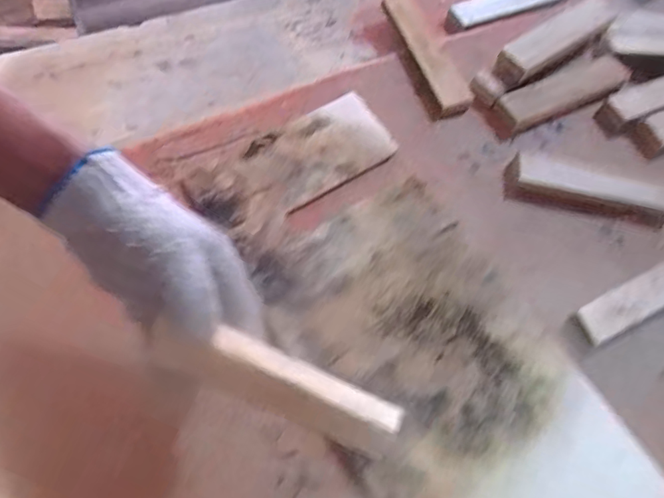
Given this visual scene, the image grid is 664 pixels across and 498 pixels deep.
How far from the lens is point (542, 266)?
18.92 inches

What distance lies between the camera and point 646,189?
20.12 inches

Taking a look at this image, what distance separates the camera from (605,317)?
46.2cm

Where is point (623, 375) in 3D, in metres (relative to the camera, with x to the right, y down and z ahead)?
(0.247, 0.107, 0.451)

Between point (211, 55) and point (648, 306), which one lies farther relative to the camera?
point (211, 55)

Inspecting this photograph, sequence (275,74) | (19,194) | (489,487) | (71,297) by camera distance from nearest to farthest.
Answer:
1. (19,194)
2. (489,487)
3. (71,297)
4. (275,74)

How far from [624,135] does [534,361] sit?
0.921ft

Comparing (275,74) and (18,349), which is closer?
(18,349)

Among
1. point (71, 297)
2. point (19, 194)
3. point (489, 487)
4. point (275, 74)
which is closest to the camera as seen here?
point (19, 194)

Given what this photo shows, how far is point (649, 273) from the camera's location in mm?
481

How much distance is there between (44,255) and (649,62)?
2.098 feet

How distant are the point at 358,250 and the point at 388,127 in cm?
14.2

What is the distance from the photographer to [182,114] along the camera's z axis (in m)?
0.53

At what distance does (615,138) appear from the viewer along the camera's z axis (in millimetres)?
560

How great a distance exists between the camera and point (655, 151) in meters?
0.55

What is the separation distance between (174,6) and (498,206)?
0.42 m

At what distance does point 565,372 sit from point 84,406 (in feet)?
1.27

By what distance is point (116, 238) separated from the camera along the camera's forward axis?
0.31m

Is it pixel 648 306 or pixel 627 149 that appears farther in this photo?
pixel 627 149

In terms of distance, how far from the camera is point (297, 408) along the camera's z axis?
323 millimetres

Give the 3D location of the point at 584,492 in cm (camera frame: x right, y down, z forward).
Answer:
(19.2, 18.5, 40.6)

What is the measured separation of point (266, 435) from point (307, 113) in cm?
30.5

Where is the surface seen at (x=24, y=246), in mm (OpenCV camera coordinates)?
(-265, -3, 456)
